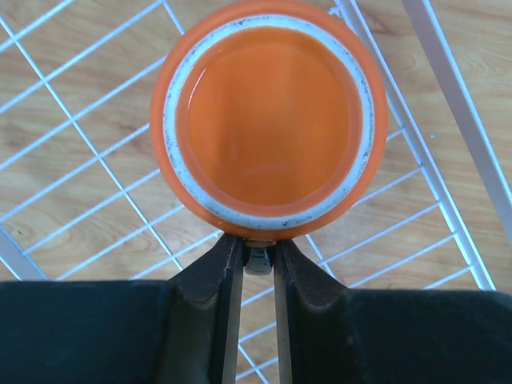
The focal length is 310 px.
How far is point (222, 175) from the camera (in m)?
0.11
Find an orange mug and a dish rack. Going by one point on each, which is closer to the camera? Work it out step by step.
Orange mug: at (269, 120), depth ≈ 11.0 cm
Dish rack: at (14, 258), depth ≈ 25.8 cm
Depths: 11.0 < 25.8
Closer to the camera: orange mug
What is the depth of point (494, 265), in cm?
25.7
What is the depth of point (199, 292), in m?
0.07
